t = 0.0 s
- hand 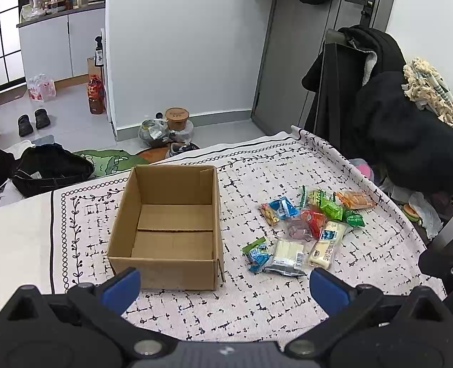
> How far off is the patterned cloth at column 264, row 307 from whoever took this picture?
14.8 inches
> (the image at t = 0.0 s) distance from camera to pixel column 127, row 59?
48.1 inches
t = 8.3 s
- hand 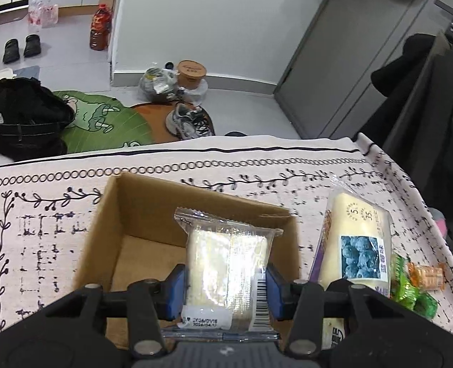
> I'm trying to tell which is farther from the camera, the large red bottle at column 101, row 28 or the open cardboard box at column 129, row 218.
The large red bottle
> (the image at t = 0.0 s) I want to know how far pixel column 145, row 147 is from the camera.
55.8 inches
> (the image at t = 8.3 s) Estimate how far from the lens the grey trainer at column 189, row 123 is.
37.3 inches
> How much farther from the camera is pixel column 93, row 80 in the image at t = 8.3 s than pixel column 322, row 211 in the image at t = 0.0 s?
23.2 inches
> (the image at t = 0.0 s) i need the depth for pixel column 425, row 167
20.2 inches
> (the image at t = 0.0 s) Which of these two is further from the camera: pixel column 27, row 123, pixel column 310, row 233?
Pixel column 27, row 123
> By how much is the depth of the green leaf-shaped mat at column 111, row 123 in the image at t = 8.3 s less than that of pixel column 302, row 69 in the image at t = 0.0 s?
12.7 inches
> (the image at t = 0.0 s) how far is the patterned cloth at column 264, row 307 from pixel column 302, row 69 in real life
49.7 inches
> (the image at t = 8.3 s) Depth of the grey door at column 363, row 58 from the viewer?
36.8 inches
